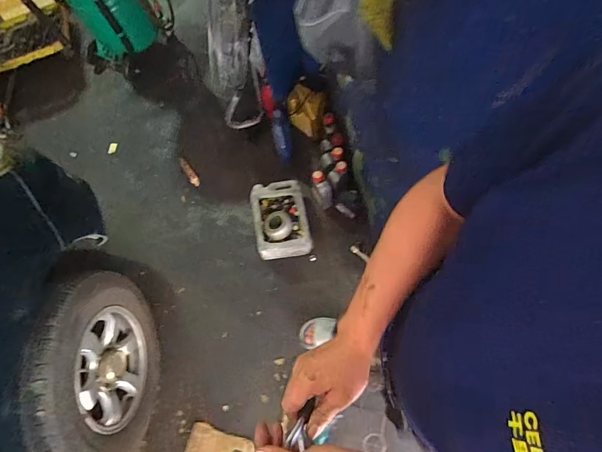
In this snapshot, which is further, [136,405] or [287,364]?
[287,364]

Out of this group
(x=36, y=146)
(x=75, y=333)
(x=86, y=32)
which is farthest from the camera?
(x=86, y=32)

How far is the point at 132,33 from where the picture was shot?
1946 millimetres

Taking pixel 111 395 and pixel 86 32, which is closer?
pixel 111 395

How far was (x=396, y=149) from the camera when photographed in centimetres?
96.3

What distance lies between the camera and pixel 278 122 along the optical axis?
1678 millimetres

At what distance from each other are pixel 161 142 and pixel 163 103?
0.223 metres

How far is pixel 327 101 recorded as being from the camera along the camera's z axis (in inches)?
59.00

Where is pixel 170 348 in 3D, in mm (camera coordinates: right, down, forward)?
(-596, 557, 1544)

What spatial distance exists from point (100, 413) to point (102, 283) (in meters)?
0.431

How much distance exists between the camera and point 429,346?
40.5 cm

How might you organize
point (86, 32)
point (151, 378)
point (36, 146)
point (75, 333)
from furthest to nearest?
point (86, 32)
point (36, 146)
point (151, 378)
point (75, 333)

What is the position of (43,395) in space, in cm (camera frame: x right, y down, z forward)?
(-68.1, 44.8, 87.9)

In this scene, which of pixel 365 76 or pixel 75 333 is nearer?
pixel 365 76

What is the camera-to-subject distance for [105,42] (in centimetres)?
200.0

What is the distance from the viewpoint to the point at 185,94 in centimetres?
191.6

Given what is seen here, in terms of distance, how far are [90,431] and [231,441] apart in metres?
0.598

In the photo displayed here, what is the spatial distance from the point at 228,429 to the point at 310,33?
148.1 centimetres

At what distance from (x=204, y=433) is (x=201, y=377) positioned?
21.7 centimetres

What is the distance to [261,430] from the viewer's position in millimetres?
427

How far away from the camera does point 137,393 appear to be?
1333mm

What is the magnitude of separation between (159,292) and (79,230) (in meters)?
0.517

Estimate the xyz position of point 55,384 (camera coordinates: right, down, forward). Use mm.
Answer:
(-677, 436, 916)
